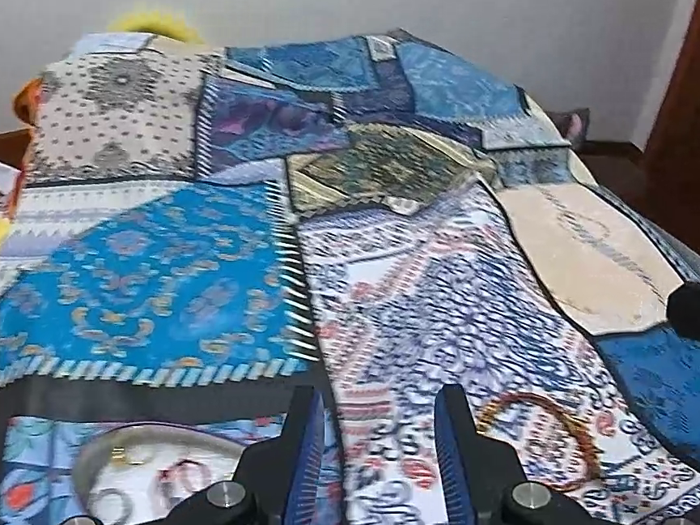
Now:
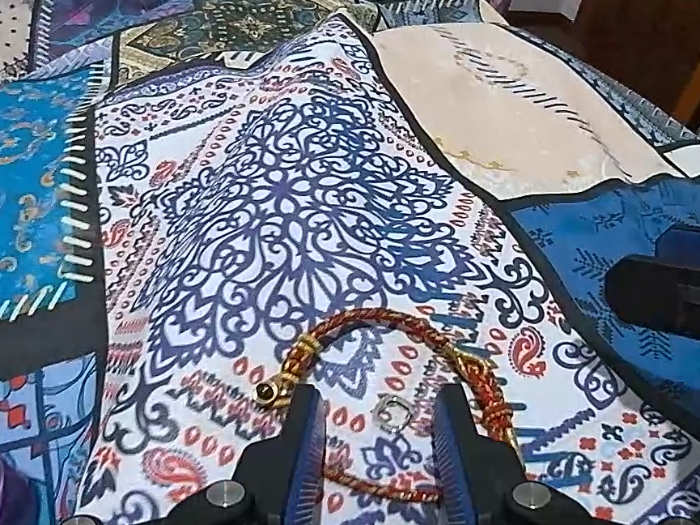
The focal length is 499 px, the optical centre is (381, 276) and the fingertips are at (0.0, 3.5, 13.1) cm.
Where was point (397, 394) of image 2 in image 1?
[536, 439]
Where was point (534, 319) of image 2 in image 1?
[609, 406]
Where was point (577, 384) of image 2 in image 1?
[632, 442]
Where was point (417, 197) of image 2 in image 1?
[543, 329]
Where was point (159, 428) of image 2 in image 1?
[410, 447]
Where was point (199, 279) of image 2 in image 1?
[425, 367]
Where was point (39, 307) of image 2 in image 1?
[277, 373]
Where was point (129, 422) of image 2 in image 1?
[390, 444]
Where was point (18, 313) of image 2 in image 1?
[258, 374]
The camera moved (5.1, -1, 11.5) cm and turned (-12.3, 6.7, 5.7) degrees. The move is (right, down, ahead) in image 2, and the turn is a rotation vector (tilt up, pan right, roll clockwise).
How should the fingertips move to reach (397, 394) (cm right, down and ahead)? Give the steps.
Match in image 1: (536, 439)
Lens distortion: too large to triangulate
Depth by eye ~ 13.6 cm
Right of the camera = (x - centre x) * depth / focal length = (397 - 381) * 13.6 / 499 = 0.4 cm
Down from the camera = (y - centre y) * depth / focal length = (394 - 276) * 13.6 / 499 = 3.2 cm
Offset = (right, down, depth) - fingertips = (0.4, 3.2, 13.6) - (0.0, 3.5, 13.1) = (0.4, -0.3, 0.5) cm
Between the fingers? maybe
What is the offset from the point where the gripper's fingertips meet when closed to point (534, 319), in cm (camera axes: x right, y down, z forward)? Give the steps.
Match in image 1: (609, 406)
Lens distortion: too large to triangulate
Depth by eye ~ 15.8 cm
Right of the camera ~ 5.0 cm
Down from the camera ~ 1.4 cm
Offset = (right, down, depth) - fingertips = (5.0, 1.4, 15.8) - (0.0, 3.5, 13.1) = (5.0, -2.1, 2.7) cm
Between the fingers? no
